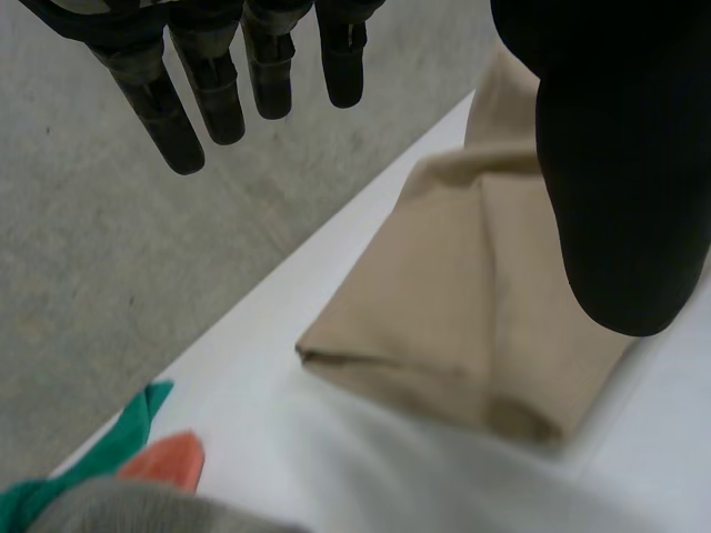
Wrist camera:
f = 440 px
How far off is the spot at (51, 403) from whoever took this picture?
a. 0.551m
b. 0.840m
a
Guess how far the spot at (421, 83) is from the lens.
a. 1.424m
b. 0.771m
b
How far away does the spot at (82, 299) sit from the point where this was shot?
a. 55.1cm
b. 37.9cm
a
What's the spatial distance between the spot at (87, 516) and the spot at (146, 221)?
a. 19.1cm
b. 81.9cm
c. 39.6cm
c
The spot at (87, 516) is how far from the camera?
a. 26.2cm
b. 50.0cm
a
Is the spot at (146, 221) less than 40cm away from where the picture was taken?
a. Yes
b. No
b
